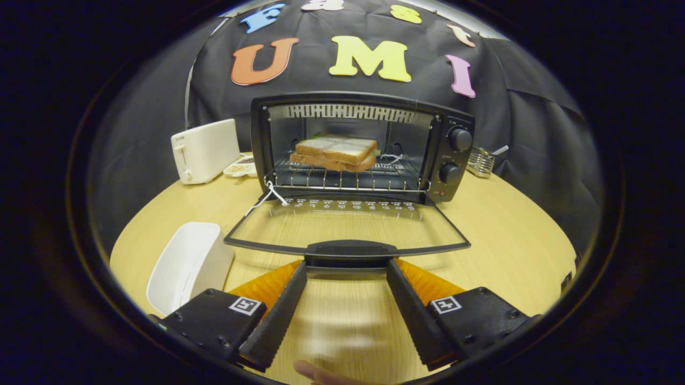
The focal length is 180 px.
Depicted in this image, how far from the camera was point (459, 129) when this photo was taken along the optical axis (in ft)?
0.61

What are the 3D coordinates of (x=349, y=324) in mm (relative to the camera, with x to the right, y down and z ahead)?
(2, 117, 107)

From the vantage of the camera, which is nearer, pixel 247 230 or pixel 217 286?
pixel 217 286

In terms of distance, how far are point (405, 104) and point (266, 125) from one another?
182 millimetres

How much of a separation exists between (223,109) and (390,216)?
0.79 m

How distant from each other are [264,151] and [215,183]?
9.95 inches

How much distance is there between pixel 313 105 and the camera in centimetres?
19.3

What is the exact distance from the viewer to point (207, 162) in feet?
1.05

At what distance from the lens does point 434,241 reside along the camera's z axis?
20.9 centimetres

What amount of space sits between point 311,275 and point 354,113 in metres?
0.23

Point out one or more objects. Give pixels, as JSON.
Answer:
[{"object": "sandwich", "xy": [335, 151]}, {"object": "toaster oven", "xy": [359, 147]}]

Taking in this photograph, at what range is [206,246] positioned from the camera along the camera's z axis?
0.12 m

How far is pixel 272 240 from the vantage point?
0.643ft

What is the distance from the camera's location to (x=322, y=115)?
220 mm

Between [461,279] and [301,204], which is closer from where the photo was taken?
[461,279]

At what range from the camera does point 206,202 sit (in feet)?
0.87

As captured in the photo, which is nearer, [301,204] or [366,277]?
[366,277]

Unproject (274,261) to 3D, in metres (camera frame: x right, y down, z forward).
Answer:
(-0.079, 0.077, 0.168)
